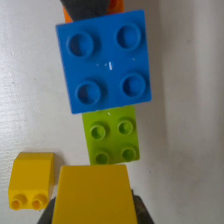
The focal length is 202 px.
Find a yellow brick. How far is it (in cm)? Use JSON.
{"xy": [94, 199], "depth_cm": 8.3}
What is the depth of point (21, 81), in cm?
17.3
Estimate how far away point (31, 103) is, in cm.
17.8
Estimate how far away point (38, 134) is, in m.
0.184
